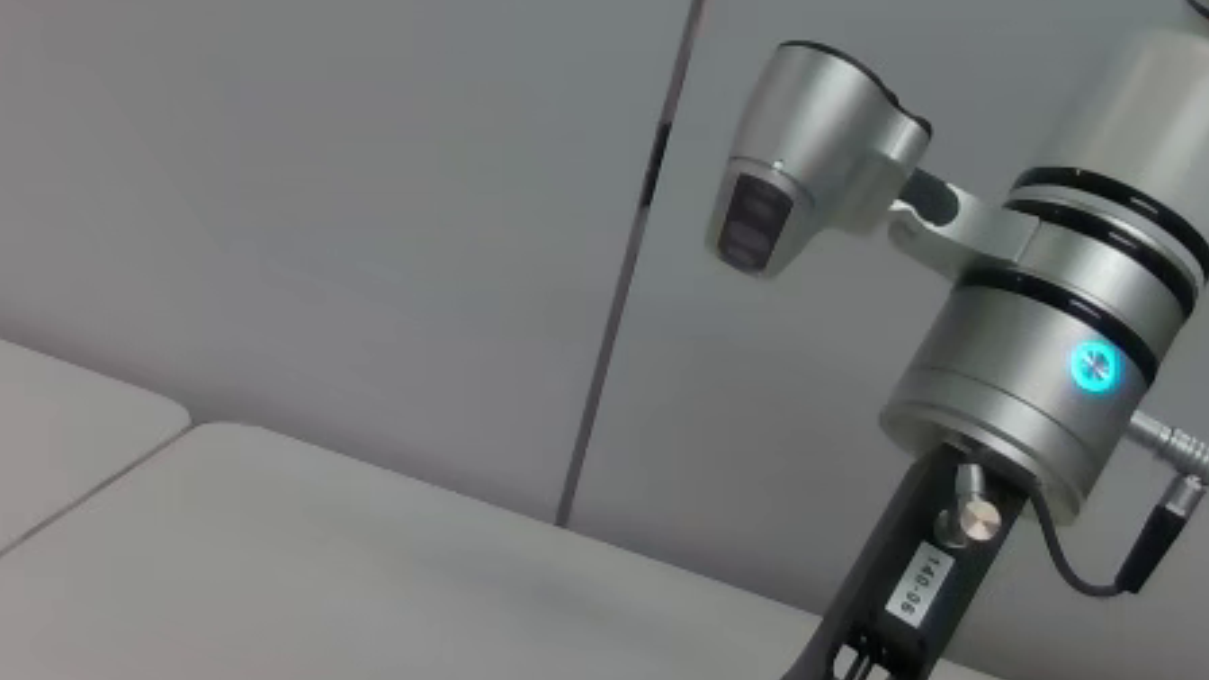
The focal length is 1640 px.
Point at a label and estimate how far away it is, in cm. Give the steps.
Position in the image: (926, 573)
Edges: (901, 620), (938, 551)
Apparent size = √((938 - 901)² + (620 - 551)²) = 78 px
Real size ≈ 2.2 cm
Distance = focal length × real size / apparent size = 1640 × 2.2 / 78 = 46.3 cm
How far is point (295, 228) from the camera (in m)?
0.84
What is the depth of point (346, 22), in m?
0.81
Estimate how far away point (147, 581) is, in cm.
66.5
